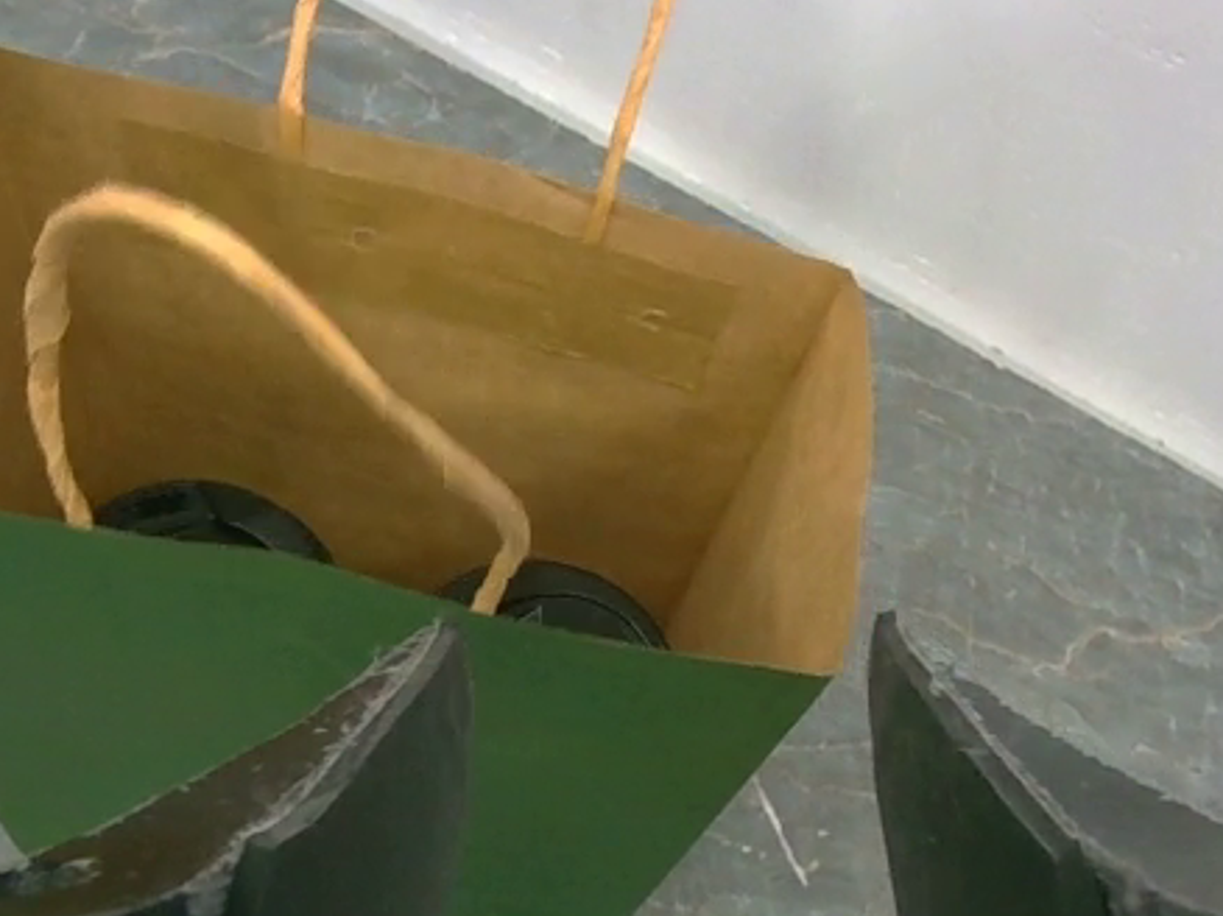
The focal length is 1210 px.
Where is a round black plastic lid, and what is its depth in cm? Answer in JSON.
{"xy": [188, 509], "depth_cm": 37.0}
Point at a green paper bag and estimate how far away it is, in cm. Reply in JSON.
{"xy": [632, 358], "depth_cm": 32.9}
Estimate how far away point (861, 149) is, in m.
0.666
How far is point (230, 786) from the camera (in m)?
0.096
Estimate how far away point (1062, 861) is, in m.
0.081
